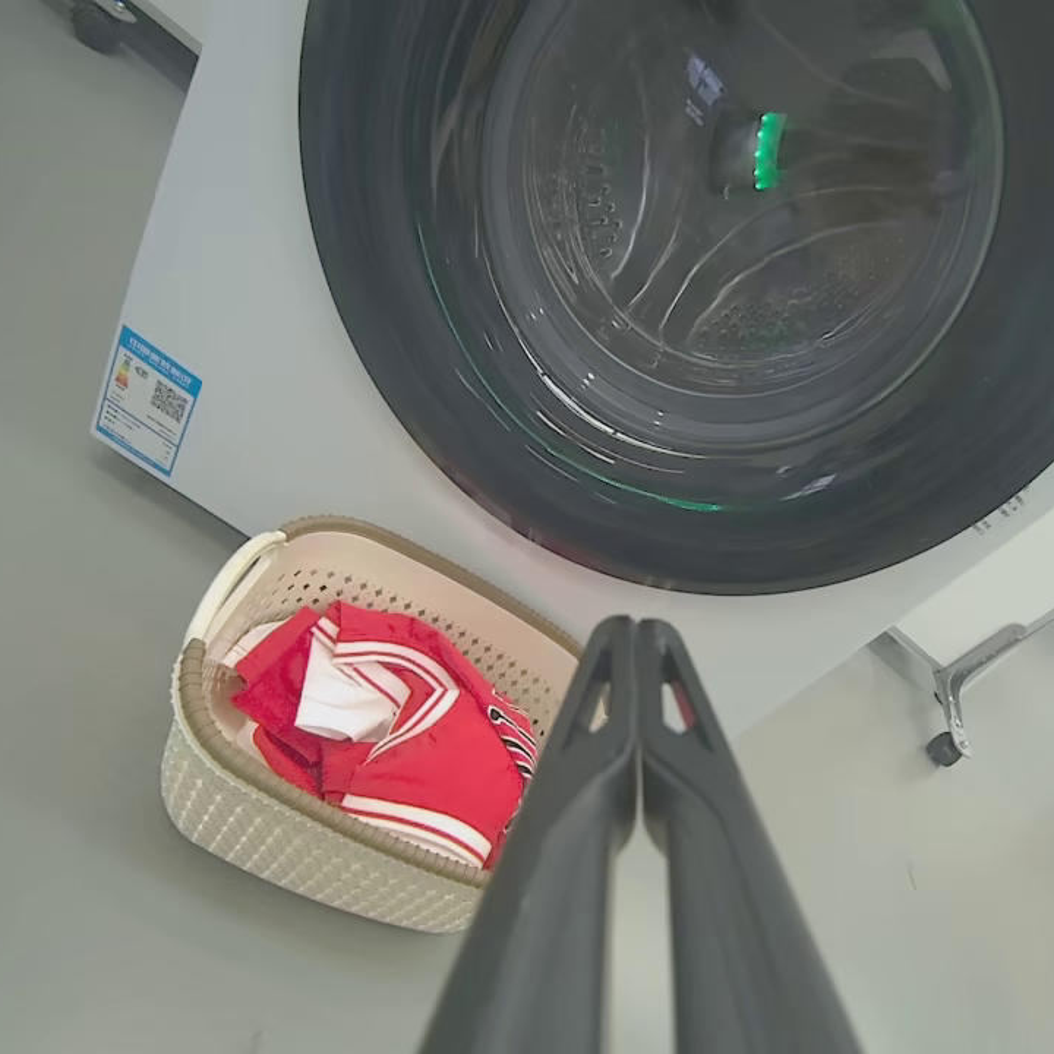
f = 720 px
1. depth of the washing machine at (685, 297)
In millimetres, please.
483mm.
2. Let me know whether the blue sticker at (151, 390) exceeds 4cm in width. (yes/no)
Yes.
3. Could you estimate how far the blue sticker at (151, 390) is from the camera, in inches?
21.1in.
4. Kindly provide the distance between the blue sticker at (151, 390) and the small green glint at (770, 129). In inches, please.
18.9in.
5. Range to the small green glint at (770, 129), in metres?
0.427m.
